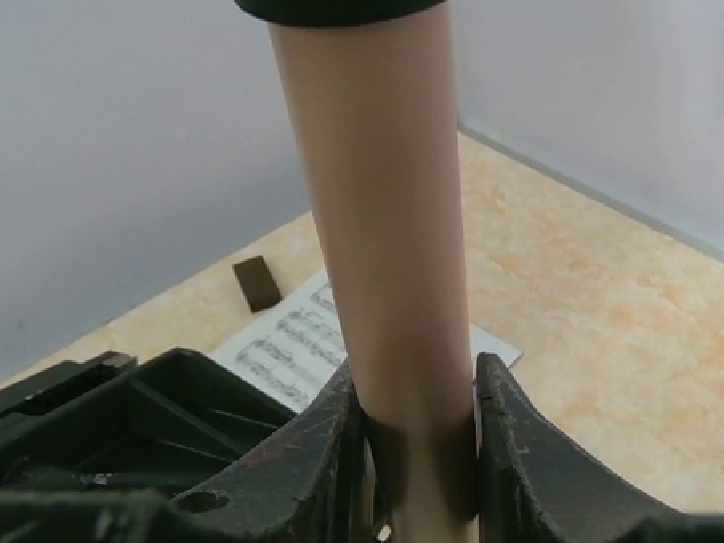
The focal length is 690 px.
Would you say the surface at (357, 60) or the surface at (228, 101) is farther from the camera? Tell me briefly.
The surface at (228, 101), it's more distant.
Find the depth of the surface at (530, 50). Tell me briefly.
I'd estimate 71.3cm.
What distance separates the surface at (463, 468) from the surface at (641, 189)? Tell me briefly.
63.1cm
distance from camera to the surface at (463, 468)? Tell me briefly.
Depth: 11.9cm.
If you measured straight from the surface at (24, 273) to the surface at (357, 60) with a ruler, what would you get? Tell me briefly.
Roughly 65.4cm.
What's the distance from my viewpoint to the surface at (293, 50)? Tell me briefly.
Close to 7.6cm.
